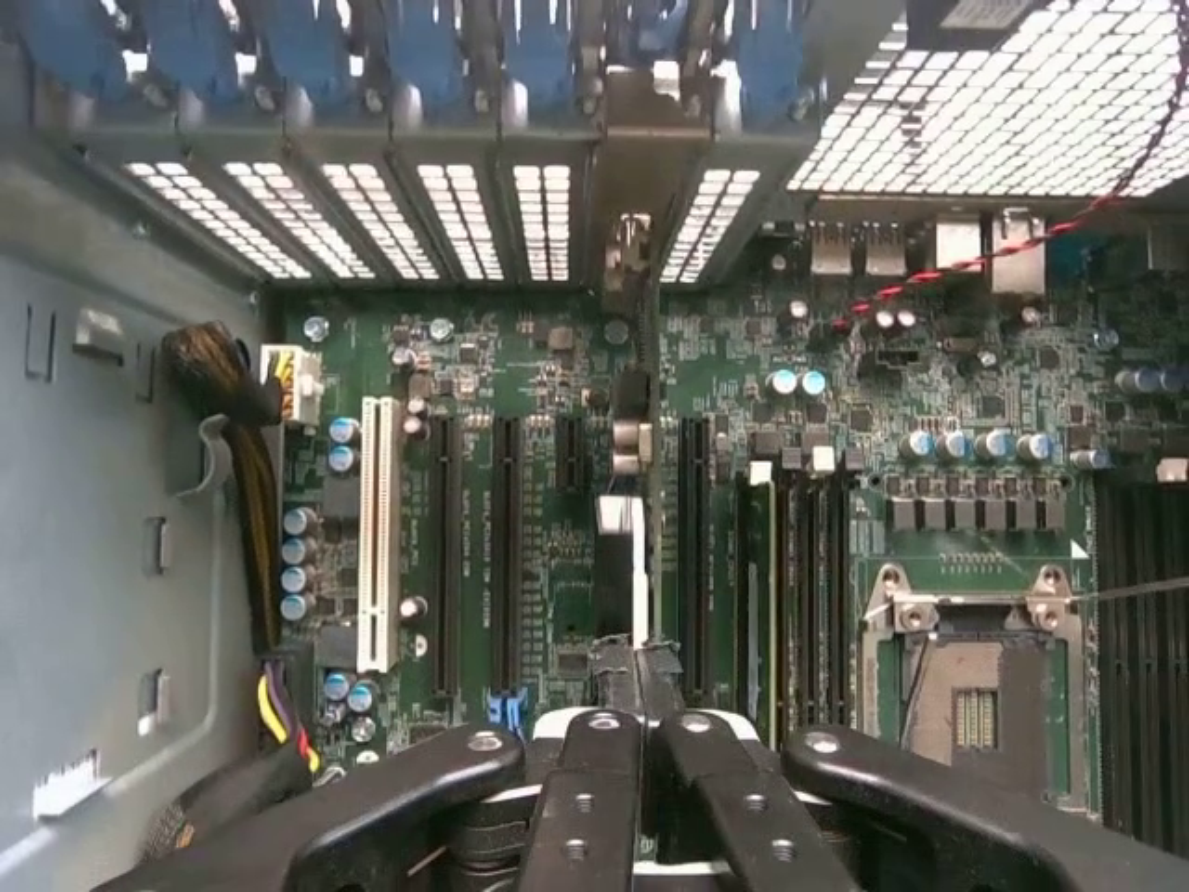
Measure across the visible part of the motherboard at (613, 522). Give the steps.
Actual size ≈ 27.2 cm
Endpoints: (285, 520), (1097, 525)
Size in the image = √((1097 − 285)² + (525 − 520)²) = 812 px
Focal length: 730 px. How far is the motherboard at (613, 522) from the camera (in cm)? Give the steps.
Distance = focal length × actual size ÷ size in the image = 730 × 27.2 ÷ 812 = 24.5 cm
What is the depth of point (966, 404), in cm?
24.9
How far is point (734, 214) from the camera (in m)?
0.178
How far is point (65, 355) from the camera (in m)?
0.148
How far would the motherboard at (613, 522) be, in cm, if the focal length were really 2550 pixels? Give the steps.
Distance = focal length × actual size ÷ size in the image = 2550 × 27.2 ÷ 812 = 85.4 cm
